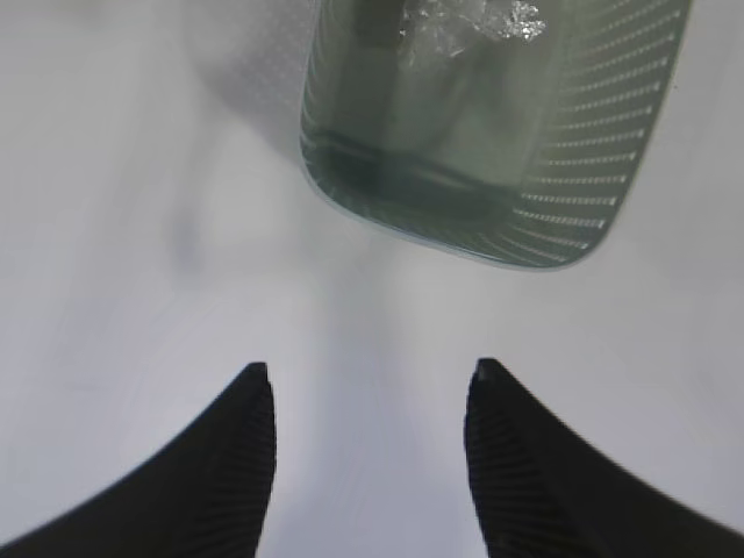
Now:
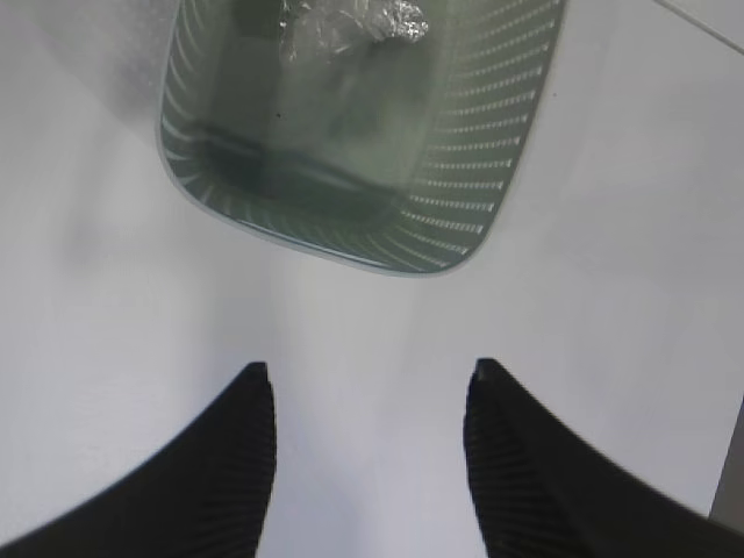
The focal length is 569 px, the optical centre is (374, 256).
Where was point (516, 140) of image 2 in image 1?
[640, 132]
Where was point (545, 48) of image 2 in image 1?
[671, 38]
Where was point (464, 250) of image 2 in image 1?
[584, 245]
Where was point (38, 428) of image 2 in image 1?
[182, 407]
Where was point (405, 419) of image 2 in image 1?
hidden
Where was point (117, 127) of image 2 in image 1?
[251, 136]
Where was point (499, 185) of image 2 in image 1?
[621, 178]
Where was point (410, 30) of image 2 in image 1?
[526, 30]
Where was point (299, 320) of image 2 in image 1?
[412, 316]
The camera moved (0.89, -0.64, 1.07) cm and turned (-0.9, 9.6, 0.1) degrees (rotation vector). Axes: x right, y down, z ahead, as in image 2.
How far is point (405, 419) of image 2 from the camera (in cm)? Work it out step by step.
Match in image 1: hidden, so can't triangulate
Depth ~ 35.1 cm
